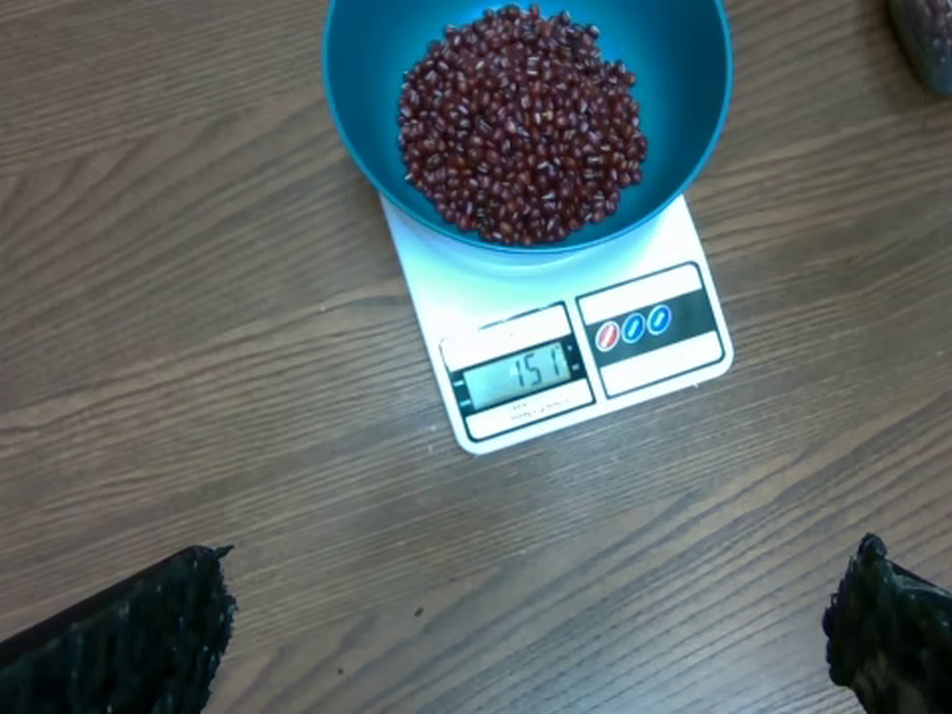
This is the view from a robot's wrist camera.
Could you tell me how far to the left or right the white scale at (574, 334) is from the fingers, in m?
Roughly 0.016 meters right for the white scale at (574, 334).
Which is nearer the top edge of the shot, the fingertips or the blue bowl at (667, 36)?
The blue bowl at (667, 36) is nearer the top of the shot than the fingertips.
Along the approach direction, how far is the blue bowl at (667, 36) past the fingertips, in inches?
Looks like 10.8 inches.
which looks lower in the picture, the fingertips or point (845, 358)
The fingertips are lower in the picture.
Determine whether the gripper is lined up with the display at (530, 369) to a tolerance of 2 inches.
no
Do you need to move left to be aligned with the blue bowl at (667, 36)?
no
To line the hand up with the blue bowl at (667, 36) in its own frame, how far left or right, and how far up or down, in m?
In the gripper frame, pointing the fingers straight at the blue bowl at (667, 36) calls for a shift of 0.060 meters right and 0.076 meters up.
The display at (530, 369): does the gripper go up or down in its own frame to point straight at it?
In the gripper's frame, the vertical direction toward the display at (530, 369) is down.
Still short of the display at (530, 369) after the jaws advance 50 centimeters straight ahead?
no
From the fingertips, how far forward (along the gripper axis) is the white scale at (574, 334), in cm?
It's 23.7 centimeters.
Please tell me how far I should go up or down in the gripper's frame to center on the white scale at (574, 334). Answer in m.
For the arm to point straight at the white scale at (574, 334), its up/down shift in the tool frame is 0.064 meters down.
